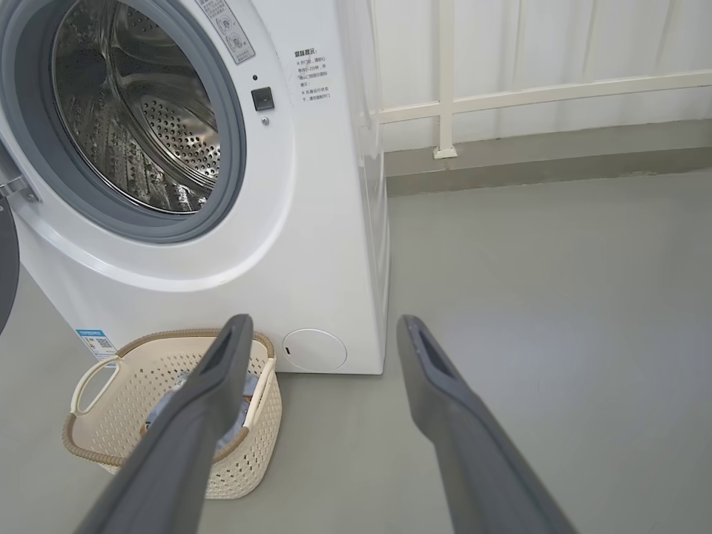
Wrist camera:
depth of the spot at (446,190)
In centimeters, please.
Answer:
114.9cm
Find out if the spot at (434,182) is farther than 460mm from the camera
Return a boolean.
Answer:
True
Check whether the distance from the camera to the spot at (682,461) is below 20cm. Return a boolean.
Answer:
False
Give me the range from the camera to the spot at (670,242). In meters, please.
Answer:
0.818m
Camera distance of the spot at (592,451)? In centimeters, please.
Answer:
49.2cm
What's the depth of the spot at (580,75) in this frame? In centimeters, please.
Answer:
109.3cm
